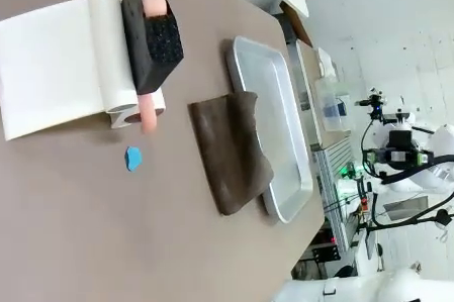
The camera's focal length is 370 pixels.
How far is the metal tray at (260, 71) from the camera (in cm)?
74.6
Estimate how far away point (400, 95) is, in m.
3.305
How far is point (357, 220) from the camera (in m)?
2.302
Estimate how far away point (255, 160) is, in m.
0.591
